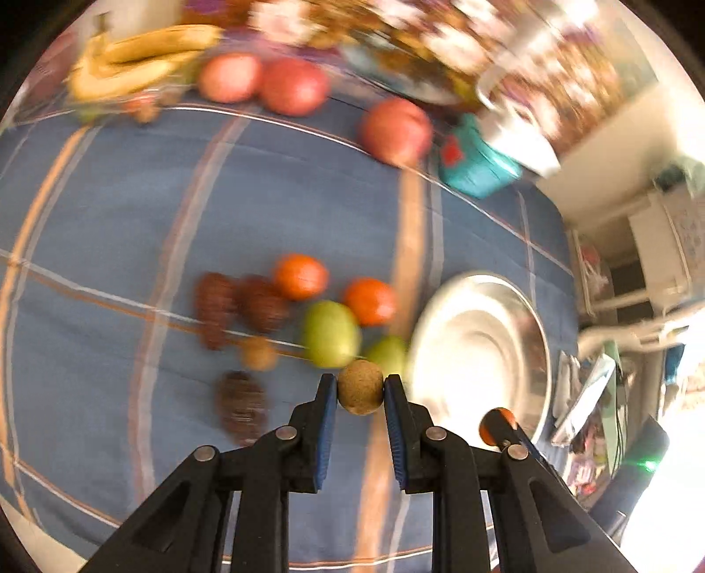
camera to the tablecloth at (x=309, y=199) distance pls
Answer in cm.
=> About 23.1 cm
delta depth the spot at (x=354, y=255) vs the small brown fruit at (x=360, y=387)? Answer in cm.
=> About 12.6 cm
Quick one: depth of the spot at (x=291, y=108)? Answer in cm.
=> About 22.5 cm
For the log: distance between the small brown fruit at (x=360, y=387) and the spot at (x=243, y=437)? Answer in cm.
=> About 11.5 cm
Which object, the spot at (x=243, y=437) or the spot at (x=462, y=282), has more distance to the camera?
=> The spot at (x=462, y=282)
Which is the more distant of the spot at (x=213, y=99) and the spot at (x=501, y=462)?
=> The spot at (x=213, y=99)
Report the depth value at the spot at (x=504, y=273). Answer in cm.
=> About 31.7 cm
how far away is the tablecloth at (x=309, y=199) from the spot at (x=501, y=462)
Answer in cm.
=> About 23.9 cm
